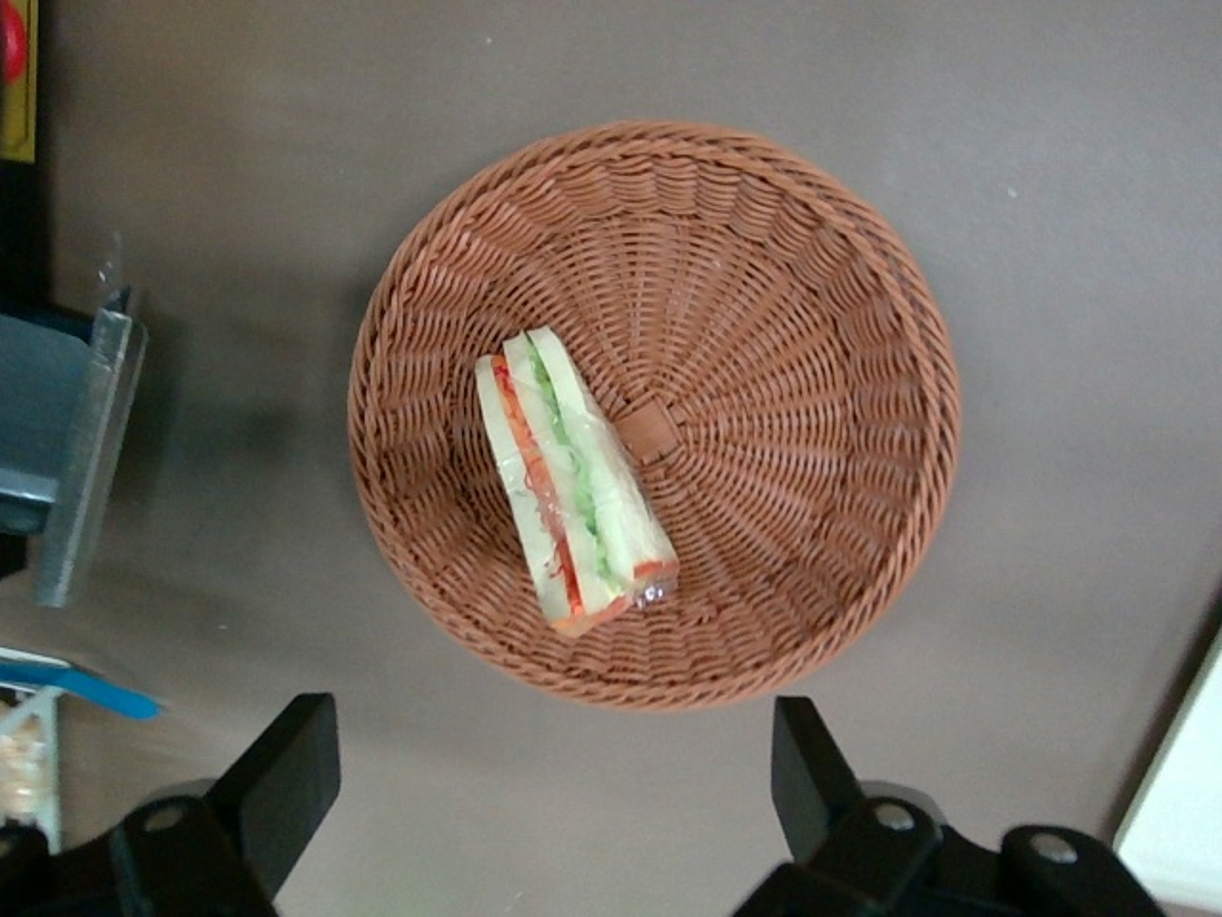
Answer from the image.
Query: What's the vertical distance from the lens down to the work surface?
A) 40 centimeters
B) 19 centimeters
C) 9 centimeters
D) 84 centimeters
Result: A) 40 centimeters
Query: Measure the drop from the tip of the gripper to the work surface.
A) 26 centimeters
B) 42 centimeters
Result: A) 26 centimeters
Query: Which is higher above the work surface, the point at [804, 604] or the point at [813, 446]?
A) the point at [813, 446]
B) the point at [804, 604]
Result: B) the point at [804, 604]
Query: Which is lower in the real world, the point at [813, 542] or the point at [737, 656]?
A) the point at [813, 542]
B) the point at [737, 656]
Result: A) the point at [813, 542]
